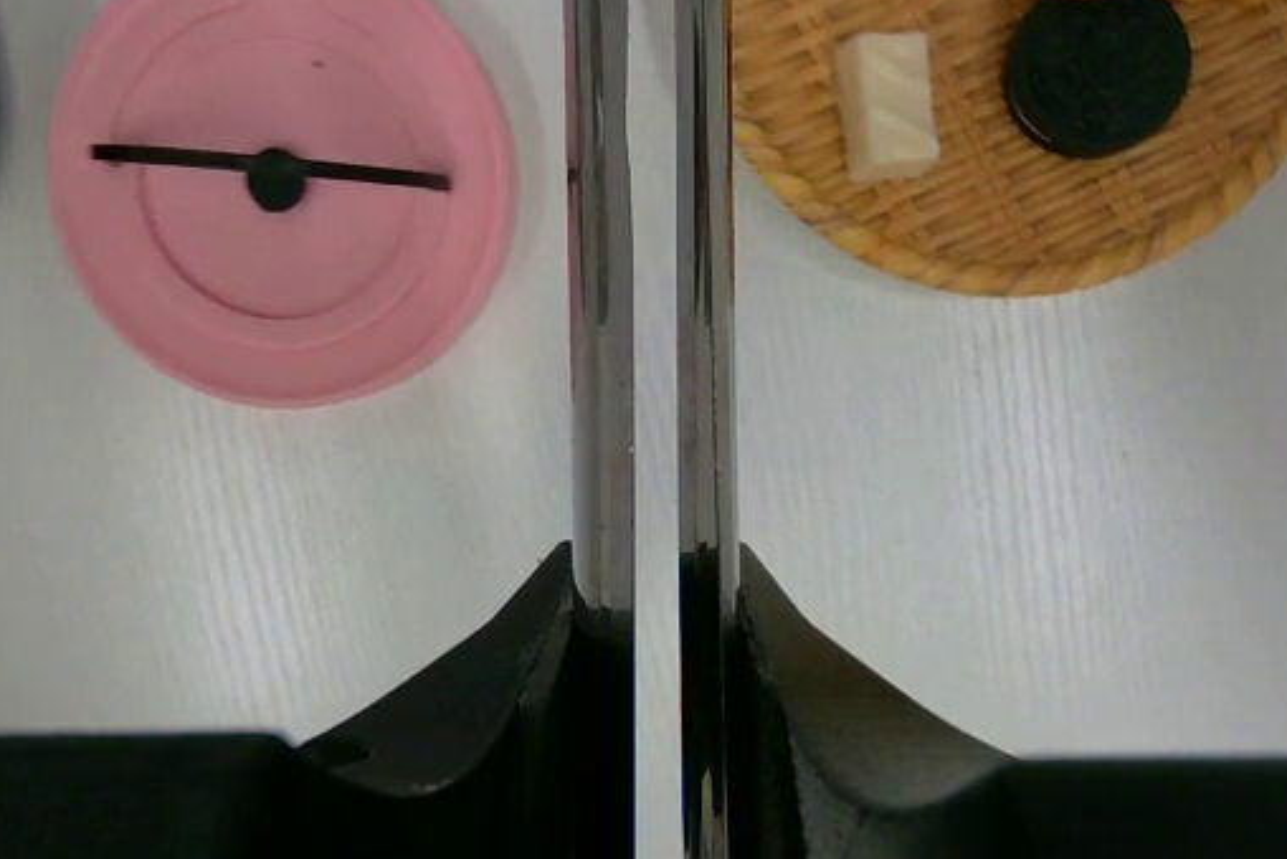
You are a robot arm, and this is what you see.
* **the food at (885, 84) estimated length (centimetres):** 3.6
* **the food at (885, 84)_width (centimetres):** 2.2
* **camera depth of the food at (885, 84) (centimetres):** 25.0
